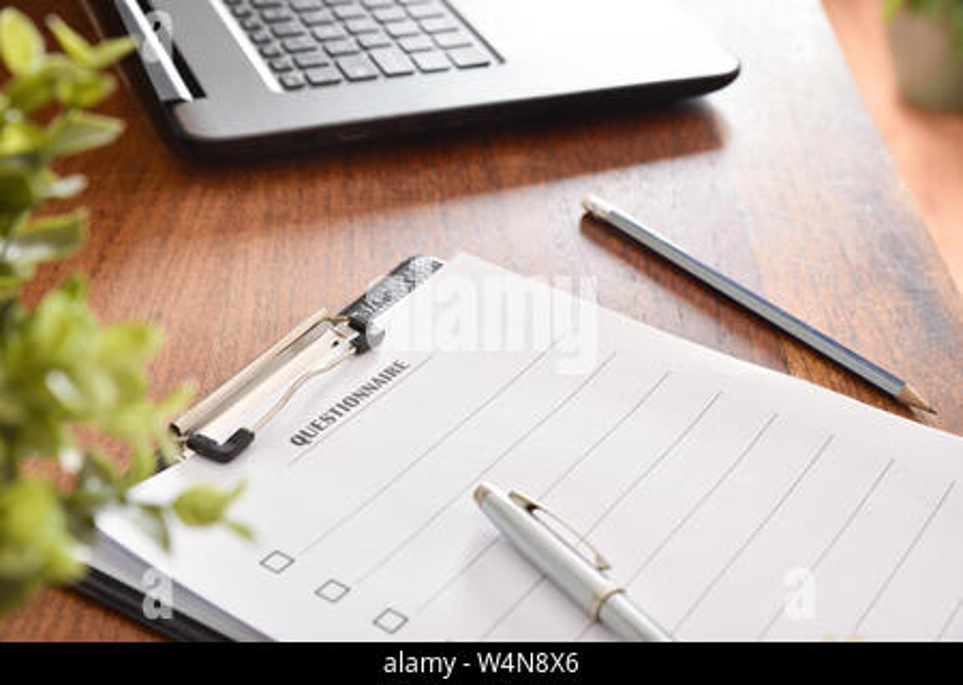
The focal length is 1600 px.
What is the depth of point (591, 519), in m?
0.562
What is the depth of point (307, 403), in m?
0.603
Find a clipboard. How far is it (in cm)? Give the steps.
Pixel: (249, 386)
Endpoints: (112, 609), (411, 257)
Span in the image = √((411 − 112)² + (609 − 257)²) = 462 px
Physical span ≈ 17.7 cm
Distance from the camera = focal length × physical span / span in the image = 1600 × 17.7 / 462 = 61.3 cm
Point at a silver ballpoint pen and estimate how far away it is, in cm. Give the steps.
Pixel: (568, 566)
Endpoints: (478, 486), (670, 641)
Span in the image = √((670 − 478)² + (641 − 486)²) = 247 px
Physical span ≈ 8.2 cm
Distance from the camera = focal length × physical span / span in the image = 1600 × 8.2 / 247 = 53.1 cm
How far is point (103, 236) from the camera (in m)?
0.697
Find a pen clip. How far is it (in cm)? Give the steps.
Pixel: (557, 519)
Endpoints: (512, 491), (610, 568)
Span in the image = √((610 − 512)² + (568 − 491)²) = 125 px
Physical span ≈ 4.3 cm
Distance from the camera = focal length × physical span / span in the image = 1600 × 4.3 / 125 = 55.0 cm
